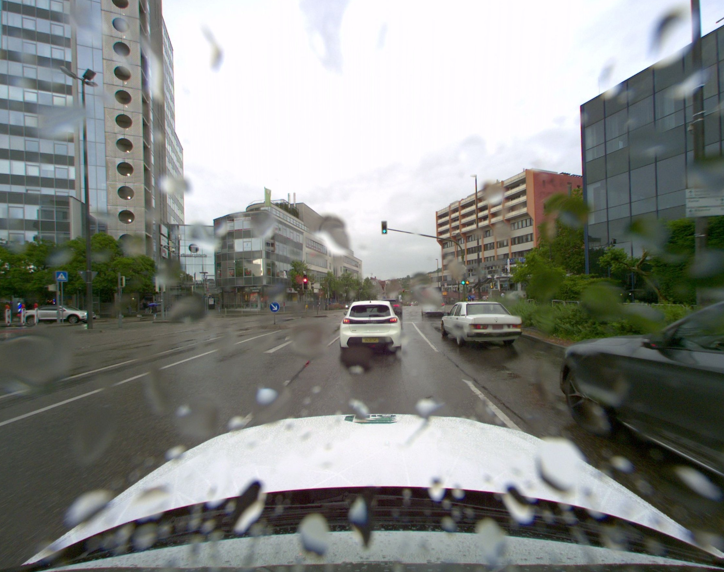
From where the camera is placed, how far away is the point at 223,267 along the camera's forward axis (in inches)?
2514

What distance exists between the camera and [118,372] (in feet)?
21.7

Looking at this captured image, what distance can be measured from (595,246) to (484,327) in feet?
66.4

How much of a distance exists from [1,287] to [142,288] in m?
13.4

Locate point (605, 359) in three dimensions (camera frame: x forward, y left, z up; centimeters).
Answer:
(321, -251, -76)

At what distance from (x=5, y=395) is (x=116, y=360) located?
9.93 ft

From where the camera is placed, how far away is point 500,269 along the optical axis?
3002 inches

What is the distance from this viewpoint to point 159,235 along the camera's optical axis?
54.3 metres

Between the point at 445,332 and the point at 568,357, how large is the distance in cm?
818

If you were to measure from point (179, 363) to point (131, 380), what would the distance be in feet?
4.60

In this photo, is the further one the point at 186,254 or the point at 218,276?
the point at 186,254

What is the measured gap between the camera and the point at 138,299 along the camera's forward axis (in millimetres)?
48981

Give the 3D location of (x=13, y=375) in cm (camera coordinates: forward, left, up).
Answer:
(651, 717, -182)

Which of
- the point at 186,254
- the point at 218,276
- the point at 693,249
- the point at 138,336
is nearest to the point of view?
the point at 693,249

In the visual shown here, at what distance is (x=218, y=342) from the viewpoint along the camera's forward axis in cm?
1097

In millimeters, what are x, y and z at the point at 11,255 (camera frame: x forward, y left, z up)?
(37026, 40554, 3434)

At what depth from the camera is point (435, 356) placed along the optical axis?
307 inches

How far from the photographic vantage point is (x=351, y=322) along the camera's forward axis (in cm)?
810

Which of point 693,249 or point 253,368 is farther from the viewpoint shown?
point 253,368

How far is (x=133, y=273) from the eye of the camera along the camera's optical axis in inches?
1566

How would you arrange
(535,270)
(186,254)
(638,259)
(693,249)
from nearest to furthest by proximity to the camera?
(693,249)
(638,259)
(535,270)
(186,254)

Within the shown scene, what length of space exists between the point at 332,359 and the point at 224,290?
5208 cm

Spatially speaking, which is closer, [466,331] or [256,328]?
[466,331]
